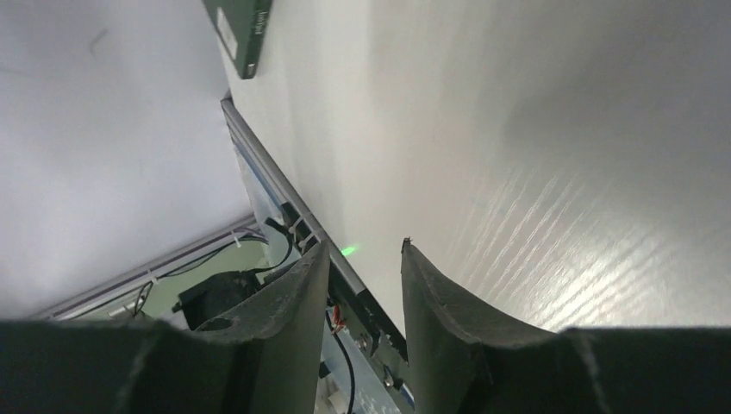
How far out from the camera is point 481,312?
81mm

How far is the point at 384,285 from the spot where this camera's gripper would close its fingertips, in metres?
0.162

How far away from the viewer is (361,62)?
192mm

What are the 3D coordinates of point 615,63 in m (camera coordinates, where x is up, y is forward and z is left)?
(0.036, 0.093, -0.062)

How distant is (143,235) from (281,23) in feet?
1.778

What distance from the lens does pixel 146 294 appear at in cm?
70.1

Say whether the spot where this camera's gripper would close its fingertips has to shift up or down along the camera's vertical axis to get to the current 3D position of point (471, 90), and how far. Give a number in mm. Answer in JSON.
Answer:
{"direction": "up", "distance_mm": 60}

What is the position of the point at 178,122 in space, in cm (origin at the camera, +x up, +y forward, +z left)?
(12.4, 54.0, 27.7)

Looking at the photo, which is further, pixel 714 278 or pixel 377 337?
pixel 377 337

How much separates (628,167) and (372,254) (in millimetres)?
211

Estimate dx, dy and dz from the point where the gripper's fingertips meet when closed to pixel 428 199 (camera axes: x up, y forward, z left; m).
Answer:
(0.021, 0.043, -0.033)

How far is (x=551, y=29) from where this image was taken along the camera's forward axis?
4.05 inches

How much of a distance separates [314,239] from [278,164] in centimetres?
9.8

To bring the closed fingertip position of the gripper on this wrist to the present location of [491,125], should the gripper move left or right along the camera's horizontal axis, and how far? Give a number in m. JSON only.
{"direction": "right", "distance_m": 0.047}

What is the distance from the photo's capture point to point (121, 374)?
0.031m

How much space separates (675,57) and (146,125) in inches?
22.80

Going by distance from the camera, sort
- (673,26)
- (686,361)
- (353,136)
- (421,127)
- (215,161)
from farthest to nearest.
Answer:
1. (215,161)
2. (353,136)
3. (421,127)
4. (673,26)
5. (686,361)

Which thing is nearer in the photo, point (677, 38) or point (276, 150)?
point (677, 38)

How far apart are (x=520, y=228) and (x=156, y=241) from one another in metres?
0.694

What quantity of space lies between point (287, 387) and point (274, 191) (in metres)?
0.439

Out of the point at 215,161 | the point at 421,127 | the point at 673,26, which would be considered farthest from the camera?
the point at 215,161

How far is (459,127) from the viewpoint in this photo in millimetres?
150

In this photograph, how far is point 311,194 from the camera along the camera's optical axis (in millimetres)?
368

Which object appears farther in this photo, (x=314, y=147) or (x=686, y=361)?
(x=314, y=147)

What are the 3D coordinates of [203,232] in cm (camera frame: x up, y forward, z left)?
(-4.9, 72.8, 32.4)

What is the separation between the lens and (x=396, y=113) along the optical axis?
184mm

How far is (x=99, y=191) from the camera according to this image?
54.3 cm
